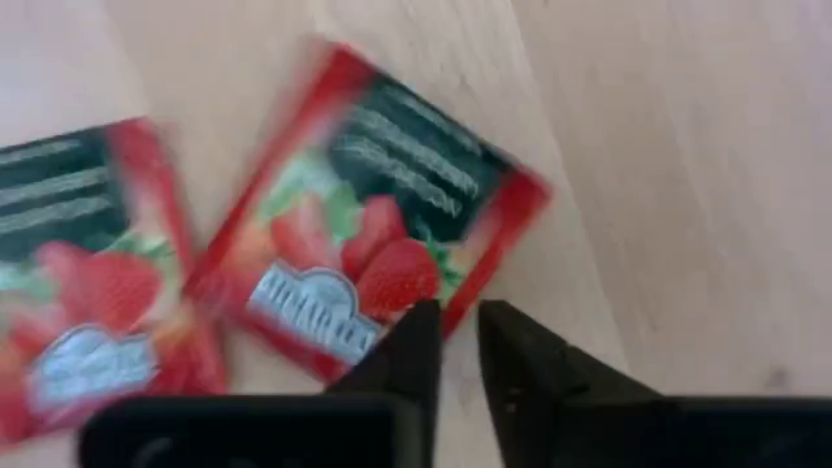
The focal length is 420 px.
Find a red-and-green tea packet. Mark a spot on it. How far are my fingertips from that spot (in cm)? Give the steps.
Where the fingertips would meet: at (458, 306), depth ≈ 10.9 cm
Red-and-green tea packet: at (380, 216), depth ≈ 10.7 cm
Forward = object depth - fingertip depth = 10.7 - 10.9 = -0.2 cm
Right of the fingertips ≈ -2.0 cm
Down from the fingertips ≈ -2.3 cm
Total distance = sqrt(forward^2 + right^2 + down^2) = sqrt((-0.2)^2 + (-2.0)^2 + (-2.3)^2) = 3.1 cm
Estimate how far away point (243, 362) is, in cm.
12.0
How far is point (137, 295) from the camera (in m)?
0.115
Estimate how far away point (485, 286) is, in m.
0.118
